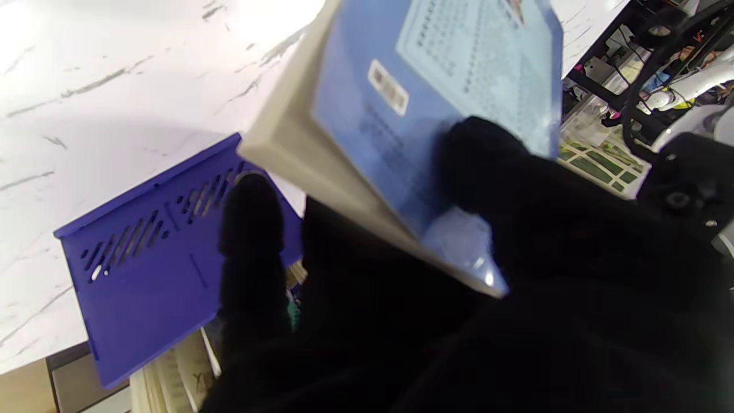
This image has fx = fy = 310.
depth of the spot at pixel (168,285)	20.9cm
more distant of the spot at pixel (163,226) / the spot at pixel (65,121)	The spot at pixel (163,226)
depth margin the spot at pixel (35,264) over the spot at pixel (27,195)	3.5cm
depth of the spot at pixel (118,276)	21.1cm
